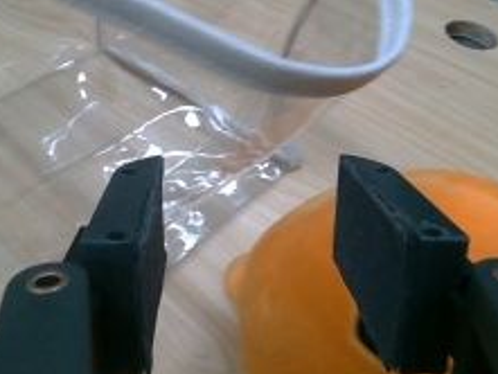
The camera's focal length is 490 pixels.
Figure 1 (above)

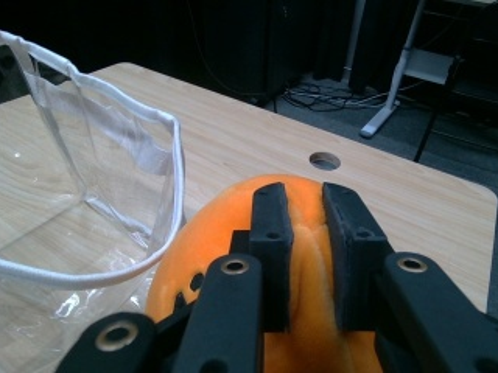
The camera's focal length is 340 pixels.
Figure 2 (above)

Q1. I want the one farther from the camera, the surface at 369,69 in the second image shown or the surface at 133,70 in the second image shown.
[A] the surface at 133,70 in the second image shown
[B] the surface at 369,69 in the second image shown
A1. [B] the surface at 369,69 in the second image shown

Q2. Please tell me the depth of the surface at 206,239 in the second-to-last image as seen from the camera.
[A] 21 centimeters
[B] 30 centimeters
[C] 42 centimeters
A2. [B] 30 centimeters

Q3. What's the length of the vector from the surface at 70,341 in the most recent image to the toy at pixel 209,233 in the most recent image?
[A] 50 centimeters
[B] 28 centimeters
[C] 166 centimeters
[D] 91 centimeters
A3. [B] 28 centimeters

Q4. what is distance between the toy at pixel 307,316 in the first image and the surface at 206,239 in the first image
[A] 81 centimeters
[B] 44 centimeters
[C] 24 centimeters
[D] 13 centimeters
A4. [D] 13 centimeters

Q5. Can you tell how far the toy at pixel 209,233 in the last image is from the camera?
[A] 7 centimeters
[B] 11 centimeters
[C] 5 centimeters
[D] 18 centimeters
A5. [B] 11 centimeters

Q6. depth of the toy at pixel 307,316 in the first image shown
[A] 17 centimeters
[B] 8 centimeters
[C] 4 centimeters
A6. [A] 17 centimeters

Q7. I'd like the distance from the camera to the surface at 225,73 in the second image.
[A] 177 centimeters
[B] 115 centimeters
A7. [A] 177 centimeters

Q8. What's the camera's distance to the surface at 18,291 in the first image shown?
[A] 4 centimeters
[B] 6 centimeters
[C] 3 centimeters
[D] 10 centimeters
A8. [B] 6 centimeters

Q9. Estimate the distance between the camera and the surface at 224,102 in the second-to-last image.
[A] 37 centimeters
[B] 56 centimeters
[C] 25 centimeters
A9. [A] 37 centimeters

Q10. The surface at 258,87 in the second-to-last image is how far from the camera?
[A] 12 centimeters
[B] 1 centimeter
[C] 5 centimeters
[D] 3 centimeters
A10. [A] 12 centimeters

